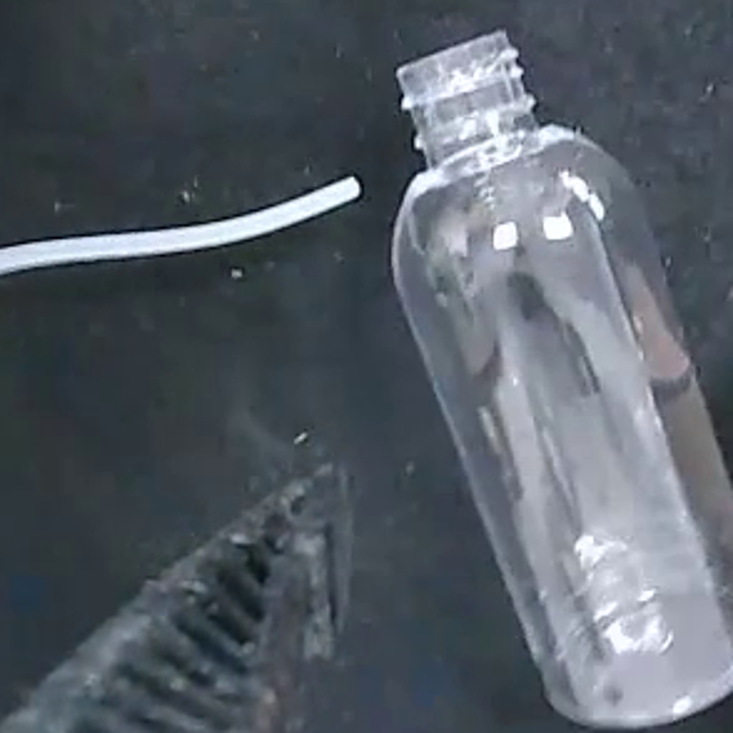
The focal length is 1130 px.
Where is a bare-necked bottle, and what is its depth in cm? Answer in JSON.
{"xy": [574, 455], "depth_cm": 18.5}
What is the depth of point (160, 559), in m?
0.209
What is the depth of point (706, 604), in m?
0.191
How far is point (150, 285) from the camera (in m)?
0.200
